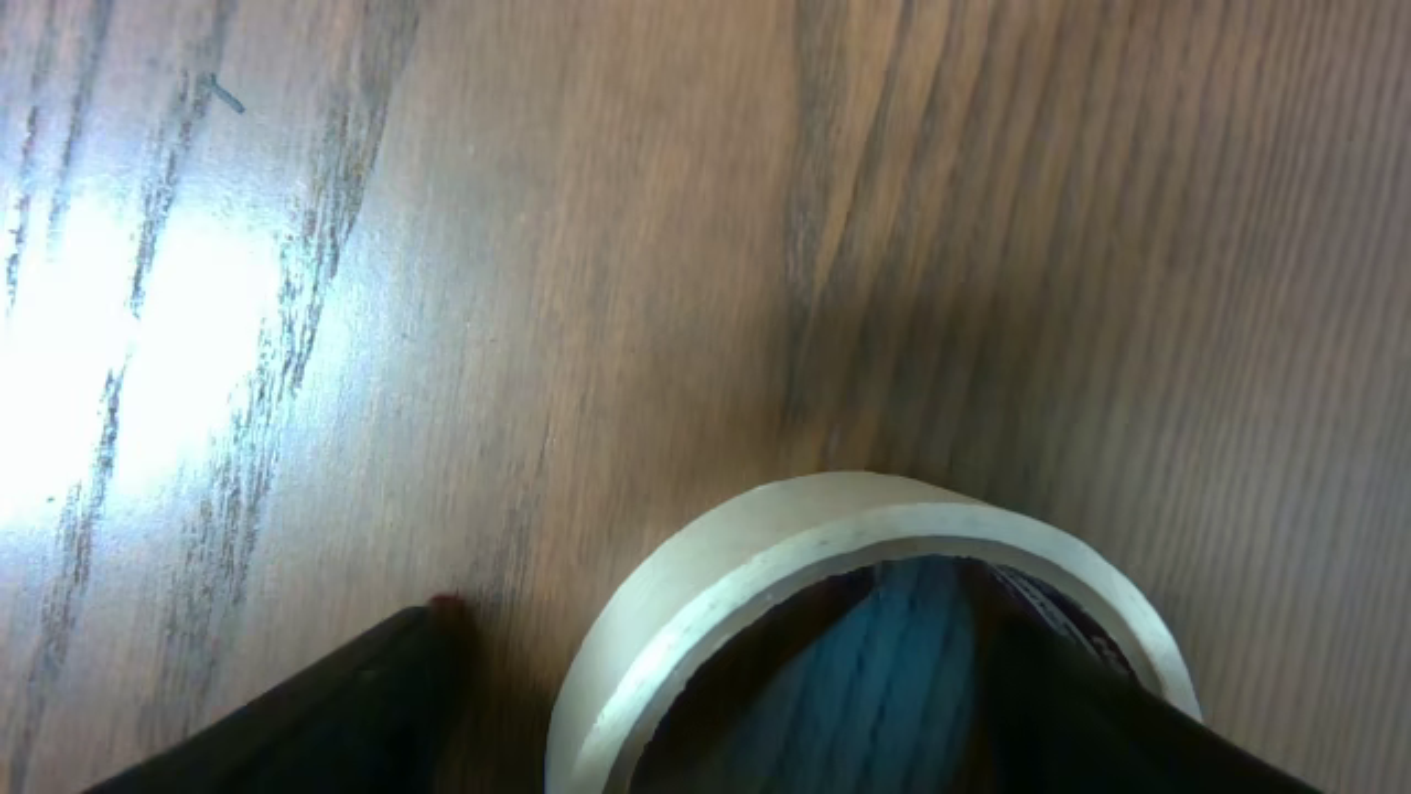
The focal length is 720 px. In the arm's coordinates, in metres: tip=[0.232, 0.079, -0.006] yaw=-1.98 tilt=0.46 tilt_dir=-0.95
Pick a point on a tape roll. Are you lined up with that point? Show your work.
Tape roll: at (821, 526)
Spot straight below the gripper: (686, 621)
Gap right in the picture: about 0.011 m
Gap up in the picture: about 0.019 m
Picture right, in the arm's axes = (cos(yaw), sin(yaw)) = (cos(-1.98), sin(-1.98)) = (-0.398, -0.917)
Picture up, in the arm's axes = (-sin(yaw), cos(yaw)) = (0.917, -0.398)
Move = gap right * picture right + gap up * picture up = 0.011 * (-0.398, -0.917) + 0.019 * (0.917, -0.398) = (0.013, -0.018) m
Target = tip + move = (0.232, 0.079) + (0.013, -0.018) = (0.245, 0.061) m
Distance to move = sqrt(0.013^2 + (-0.018)^2) = 0.022 m
Lined up (within 0.02 m)? 0.022 >= 0.02, so no
